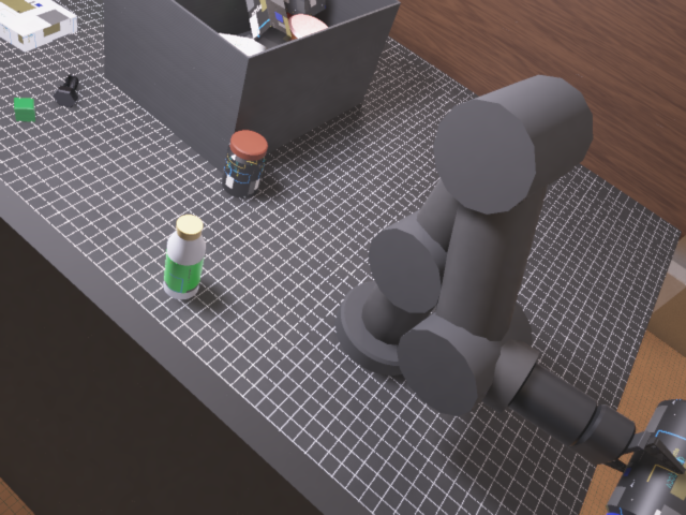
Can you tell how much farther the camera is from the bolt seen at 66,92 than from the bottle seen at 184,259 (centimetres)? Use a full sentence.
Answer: The depth offset of the bolt seen at 66,92 relative to the bottle seen at 184,259 is 20.5 cm.
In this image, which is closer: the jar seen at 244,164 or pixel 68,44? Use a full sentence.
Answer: Of pixel 68,44 and the jar seen at 244,164, the one nearer the lens is the jar seen at 244,164.
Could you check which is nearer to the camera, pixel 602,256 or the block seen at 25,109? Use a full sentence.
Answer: Between pixel 602,256 and the block seen at 25,109, the one closer to the camera is the block seen at 25,109.
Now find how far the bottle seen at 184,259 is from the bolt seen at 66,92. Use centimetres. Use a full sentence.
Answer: Measured in 3D, the distance from the bolt seen at 66,92 to the bottle seen at 184,259 is 41.4 cm.
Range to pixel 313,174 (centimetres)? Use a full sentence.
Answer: The distance between the lens and pixel 313,174 is 98.3 cm.
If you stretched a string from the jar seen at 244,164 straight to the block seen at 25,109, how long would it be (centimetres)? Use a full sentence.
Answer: The real-world distance between the jar seen at 244,164 and the block seen at 25,109 is approximately 34.5 cm.
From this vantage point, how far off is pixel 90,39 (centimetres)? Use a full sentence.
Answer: The camera's distance to pixel 90,39 comes out to 103.6 cm.
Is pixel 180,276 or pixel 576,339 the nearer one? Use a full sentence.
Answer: Comparing pixel 180,276 with pixel 576,339, the nearer to the camera is pixel 180,276.
